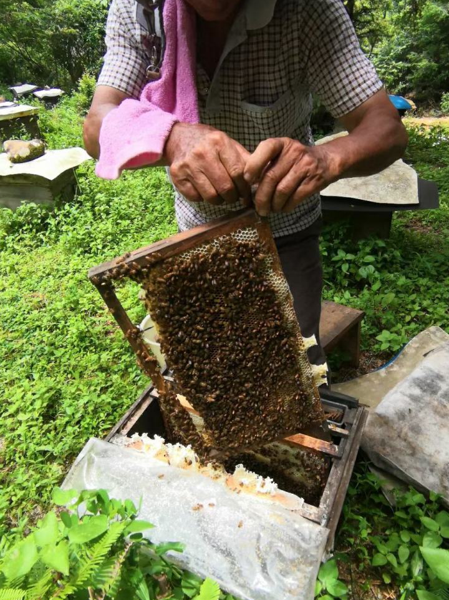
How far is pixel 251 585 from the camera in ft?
4.83

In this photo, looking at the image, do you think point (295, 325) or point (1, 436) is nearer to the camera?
point (295, 325)

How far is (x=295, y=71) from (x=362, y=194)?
2857mm

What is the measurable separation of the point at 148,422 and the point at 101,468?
44cm

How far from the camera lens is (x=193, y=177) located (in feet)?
4.32

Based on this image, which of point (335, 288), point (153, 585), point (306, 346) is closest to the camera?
point (153, 585)

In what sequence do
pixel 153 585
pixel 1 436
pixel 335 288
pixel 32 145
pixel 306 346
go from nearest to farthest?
pixel 153 585 < pixel 306 346 < pixel 1 436 < pixel 335 288 < pixel 32 145

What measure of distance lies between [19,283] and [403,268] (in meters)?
4.49

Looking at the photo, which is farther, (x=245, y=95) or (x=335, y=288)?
(x=335, y=288)

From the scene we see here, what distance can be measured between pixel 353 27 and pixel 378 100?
0.34 meters

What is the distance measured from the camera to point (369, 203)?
178 inches

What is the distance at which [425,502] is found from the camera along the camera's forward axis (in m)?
2.15

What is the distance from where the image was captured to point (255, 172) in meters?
1.27

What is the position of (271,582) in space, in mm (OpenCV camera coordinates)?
(171, 1025, 1470)

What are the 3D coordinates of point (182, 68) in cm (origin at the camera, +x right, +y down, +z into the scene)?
(-18, -96, 174)

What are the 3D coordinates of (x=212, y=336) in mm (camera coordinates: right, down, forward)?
(-48, 141, 1599)

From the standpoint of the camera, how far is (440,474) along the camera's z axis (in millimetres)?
2145

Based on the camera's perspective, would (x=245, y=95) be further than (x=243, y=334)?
Yes

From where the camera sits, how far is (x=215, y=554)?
1545 mm

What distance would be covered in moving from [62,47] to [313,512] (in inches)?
880

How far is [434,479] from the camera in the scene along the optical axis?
2.14 m

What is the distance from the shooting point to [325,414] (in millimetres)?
2008

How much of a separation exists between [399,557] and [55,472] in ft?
6.96
